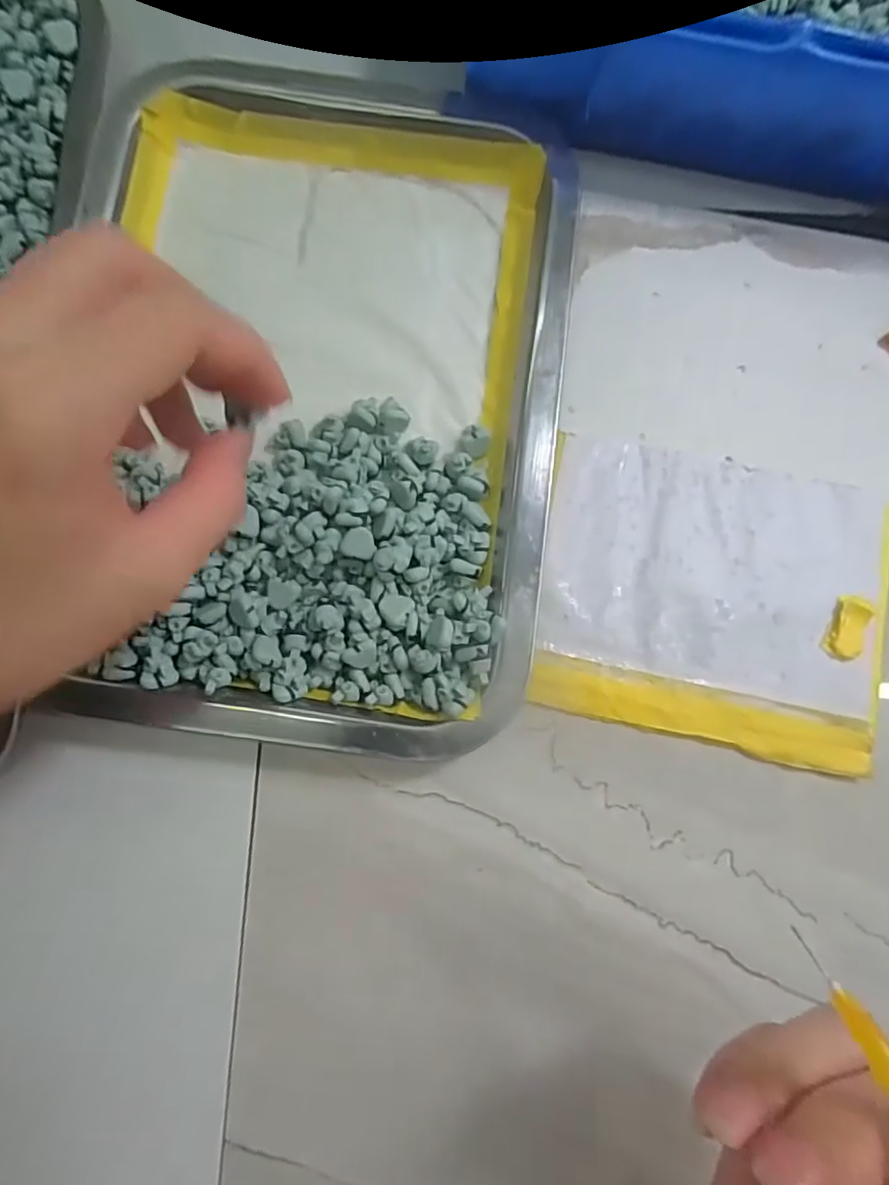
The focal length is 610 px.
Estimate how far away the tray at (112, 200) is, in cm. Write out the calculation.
Edges: (337, 74), (270, 743)
Physical span: about 26.0 cm
Span in pixels = sqrt((337 - 270)^2 + (743 - 74)^2) = 672 px
Distance = focal length * physical span / span in pixels = 610 * 26.0 / 672 = 23.6 cm
